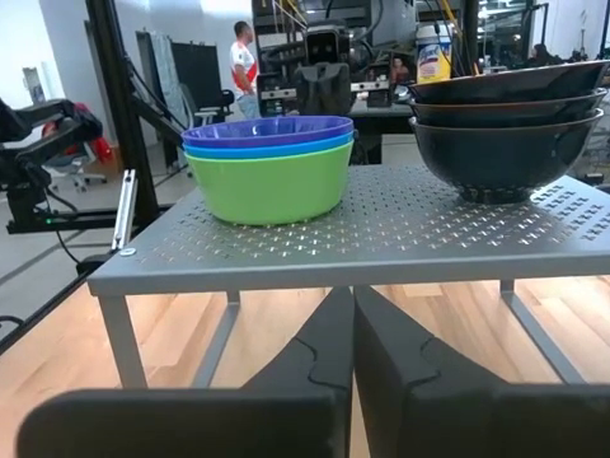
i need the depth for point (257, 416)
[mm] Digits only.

35

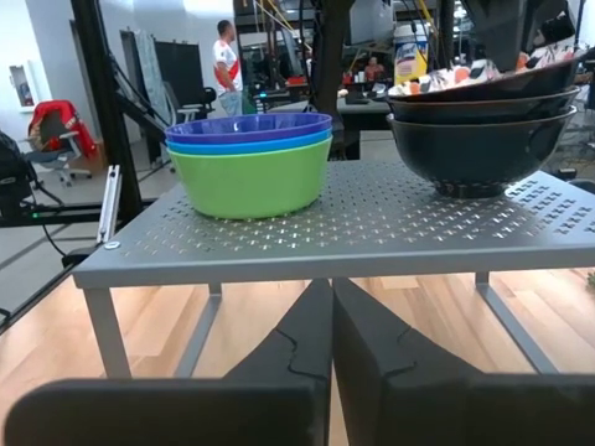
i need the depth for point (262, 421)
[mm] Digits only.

35

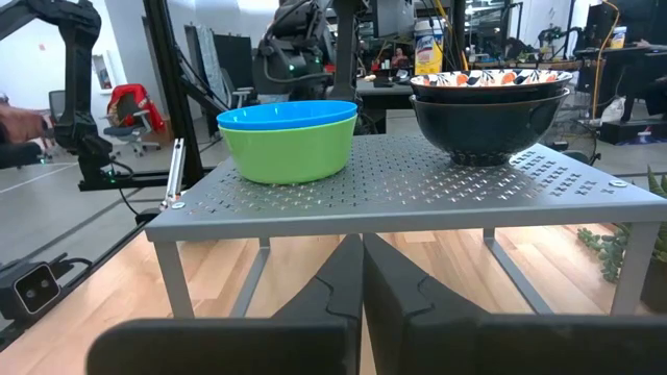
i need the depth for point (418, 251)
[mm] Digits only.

445

